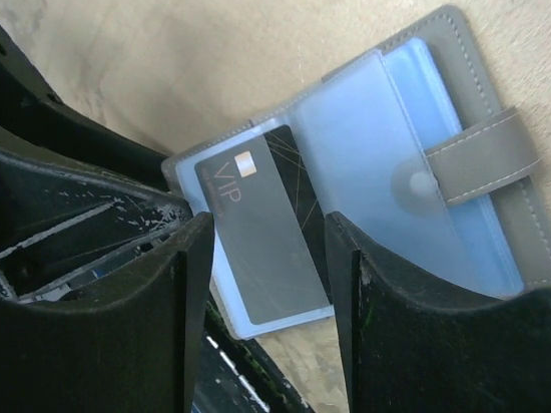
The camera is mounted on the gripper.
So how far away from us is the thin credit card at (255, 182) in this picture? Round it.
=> 0.19 m
